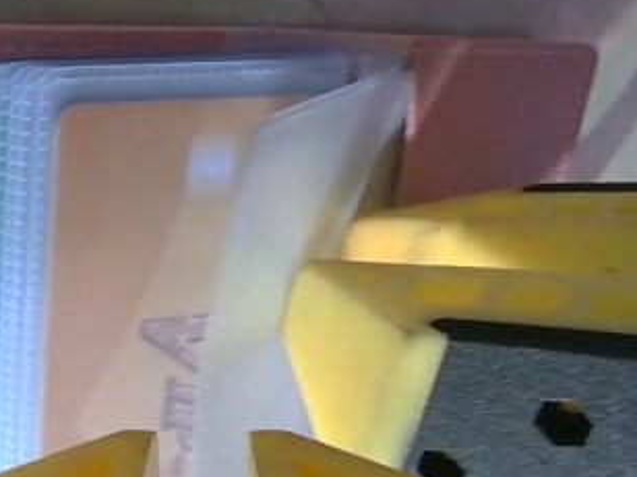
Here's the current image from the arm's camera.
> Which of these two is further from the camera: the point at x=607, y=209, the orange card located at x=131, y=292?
point at x=607, y=209
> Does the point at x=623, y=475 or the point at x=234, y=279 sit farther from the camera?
point at x=234, y=279
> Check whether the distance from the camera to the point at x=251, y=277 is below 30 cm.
yes
